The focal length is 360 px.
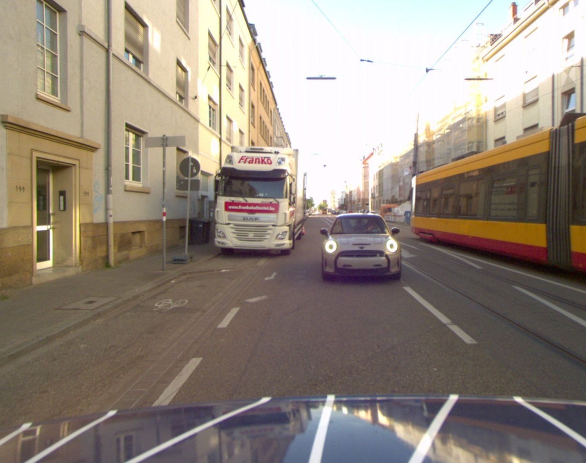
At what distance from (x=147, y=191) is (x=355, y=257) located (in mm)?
7594

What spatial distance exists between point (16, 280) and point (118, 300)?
1.75 meters

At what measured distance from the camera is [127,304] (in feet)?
21.9

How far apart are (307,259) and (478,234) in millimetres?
5498

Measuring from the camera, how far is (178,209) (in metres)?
14.5

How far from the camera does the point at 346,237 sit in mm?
9460

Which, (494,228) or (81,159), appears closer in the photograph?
(81,159)

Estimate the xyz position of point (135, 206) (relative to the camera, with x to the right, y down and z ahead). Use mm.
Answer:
(-4496, -754, 11163)

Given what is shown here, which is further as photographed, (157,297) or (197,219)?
(197,219)

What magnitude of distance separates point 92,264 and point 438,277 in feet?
26.8

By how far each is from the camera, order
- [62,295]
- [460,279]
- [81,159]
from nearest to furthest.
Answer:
[62,295], [460,279], [81,159]

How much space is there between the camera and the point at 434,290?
23.4ft

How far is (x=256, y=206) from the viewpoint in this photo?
11.6 m

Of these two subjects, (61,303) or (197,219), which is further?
(197,219)

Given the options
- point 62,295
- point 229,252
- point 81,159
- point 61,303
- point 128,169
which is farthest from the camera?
point 229,252

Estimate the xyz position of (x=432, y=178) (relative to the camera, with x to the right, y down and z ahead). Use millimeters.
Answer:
(6091, -2311, 15078)

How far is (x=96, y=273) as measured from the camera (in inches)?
366

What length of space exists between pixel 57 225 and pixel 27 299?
2.03 meters

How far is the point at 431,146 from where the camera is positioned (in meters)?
42.8

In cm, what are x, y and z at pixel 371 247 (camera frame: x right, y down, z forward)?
(170, 32, 751)

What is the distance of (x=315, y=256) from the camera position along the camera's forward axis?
1310cm

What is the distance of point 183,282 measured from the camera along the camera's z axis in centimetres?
877

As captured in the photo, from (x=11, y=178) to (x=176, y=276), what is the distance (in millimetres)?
3666
